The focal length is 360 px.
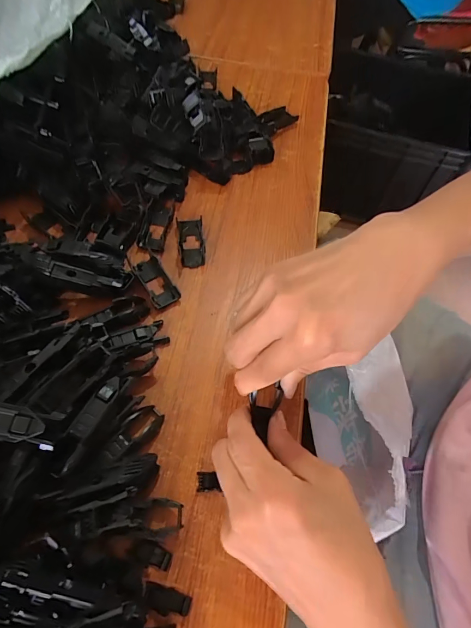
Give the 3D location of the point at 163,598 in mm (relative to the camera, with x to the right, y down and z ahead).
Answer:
(-40, 158, 199)

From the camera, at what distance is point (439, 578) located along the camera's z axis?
0.281m

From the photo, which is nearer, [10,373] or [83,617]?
[83,617]

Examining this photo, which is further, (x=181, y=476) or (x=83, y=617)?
(x=181, y=476)

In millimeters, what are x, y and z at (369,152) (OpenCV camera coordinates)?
(340, -411, 906)

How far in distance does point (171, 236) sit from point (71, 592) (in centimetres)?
26.0

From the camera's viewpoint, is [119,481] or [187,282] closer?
[119,481]

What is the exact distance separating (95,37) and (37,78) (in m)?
0.080

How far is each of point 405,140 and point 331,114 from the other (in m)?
0.324

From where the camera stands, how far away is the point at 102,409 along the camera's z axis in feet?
0.730

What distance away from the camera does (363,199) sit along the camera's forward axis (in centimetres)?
101.0

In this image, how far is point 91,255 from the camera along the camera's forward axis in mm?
277

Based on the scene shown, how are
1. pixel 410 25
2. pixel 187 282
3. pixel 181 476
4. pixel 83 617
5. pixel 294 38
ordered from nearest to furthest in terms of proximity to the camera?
pixel 83 617 < pixel 181 476 < pixel 187 282 < pixel 294 38 < pixel 410 25

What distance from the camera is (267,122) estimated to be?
1.348 ft

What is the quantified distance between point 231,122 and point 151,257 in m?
0.181

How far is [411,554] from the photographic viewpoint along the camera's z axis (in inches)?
12.44

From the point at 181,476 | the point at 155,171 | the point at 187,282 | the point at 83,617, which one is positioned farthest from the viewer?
the point at 155,171

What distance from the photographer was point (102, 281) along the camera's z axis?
0.915 feet

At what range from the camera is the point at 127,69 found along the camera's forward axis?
0.375 m

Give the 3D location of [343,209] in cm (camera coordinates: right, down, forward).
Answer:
(31.4, -30.6, 104.1)

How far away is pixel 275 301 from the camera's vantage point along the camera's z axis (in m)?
0.179

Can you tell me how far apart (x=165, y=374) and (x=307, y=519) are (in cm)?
14.1

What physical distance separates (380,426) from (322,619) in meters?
0.179
